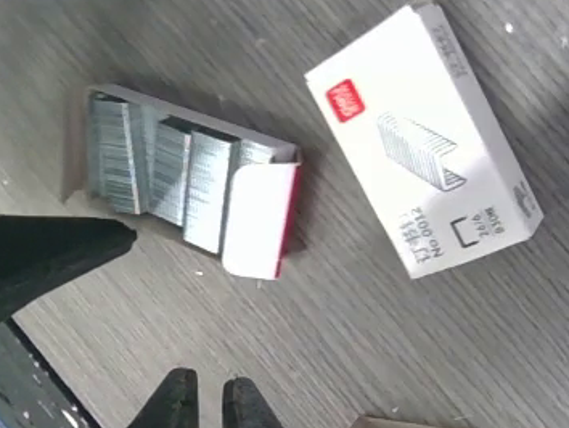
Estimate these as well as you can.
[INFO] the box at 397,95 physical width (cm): 3.2
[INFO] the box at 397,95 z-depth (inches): 6.0
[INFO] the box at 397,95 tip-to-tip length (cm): 5.5
